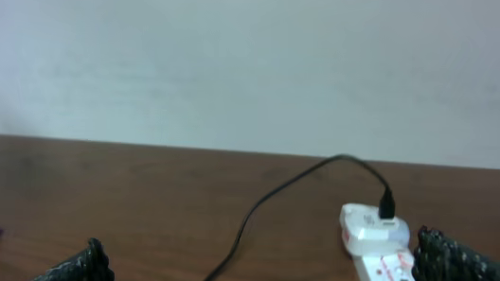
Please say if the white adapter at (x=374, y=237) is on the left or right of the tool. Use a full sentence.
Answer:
With respect to the fingers, the white adapter at (x=374, y=237) is located on the right.
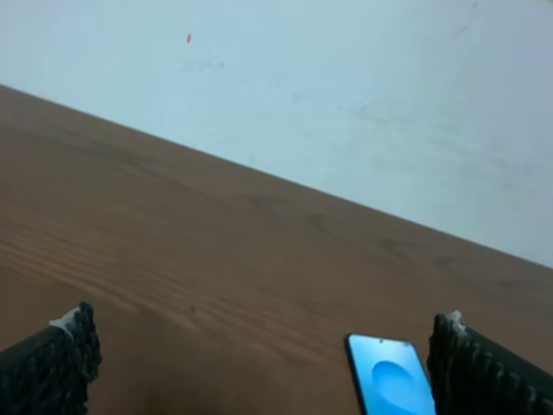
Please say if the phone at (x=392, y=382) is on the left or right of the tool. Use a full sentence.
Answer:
With respect to the fingers, the phone at (x=392, y=382) is located on the right.
